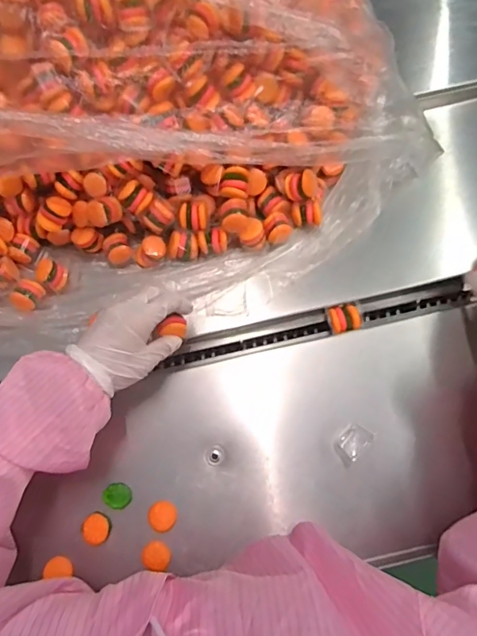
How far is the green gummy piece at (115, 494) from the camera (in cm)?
46.6
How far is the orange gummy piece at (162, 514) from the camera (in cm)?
46.0
